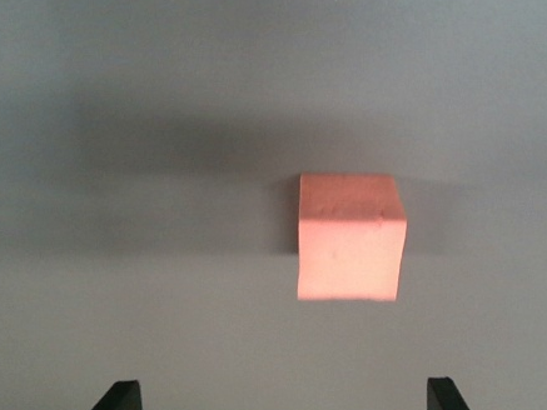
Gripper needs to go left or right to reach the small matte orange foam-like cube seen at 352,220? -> right
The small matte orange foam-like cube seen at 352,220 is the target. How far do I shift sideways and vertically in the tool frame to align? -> right: 32mm and up: 40mm
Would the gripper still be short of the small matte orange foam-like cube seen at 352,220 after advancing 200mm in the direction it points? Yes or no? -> no
